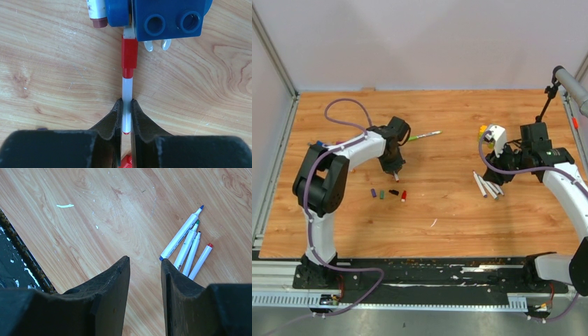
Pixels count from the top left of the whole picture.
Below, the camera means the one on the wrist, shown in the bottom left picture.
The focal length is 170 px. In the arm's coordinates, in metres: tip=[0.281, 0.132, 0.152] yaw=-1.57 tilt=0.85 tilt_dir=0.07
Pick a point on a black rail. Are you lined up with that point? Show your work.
Black rail: pixel (2, 261)
Going straight down, the gripper lands at: (155, 249)
Gap right in the picture: about -0.298 m
Gap up in the picture: about -0.027 m
Picture right, in the arm's axes = (cos(yaw), sin(yaw)) = (cos(-1.57), sin(-1.57)) = (0.001, -1.000)
Picture up, in the arm's axes = (-sin(yaw), cos(yaw)) = (1.000, 0.001)
Move = gap right * picture right + gap up * picture up = -0.298 * (0.001, -1.000) + (-0.027) * (1.000, 0.001) = (-0.027, 0.298) m
Target = tip + move = (0.281, 0.132) + (-0.027, 0.298) = (0.254, 0.430) m
Distance to move = sqrt((-0.027)^2 + 0.298^2) = 0.299 m
Lined up (within 0.02 m)? 0.299 >= 0.02, so no
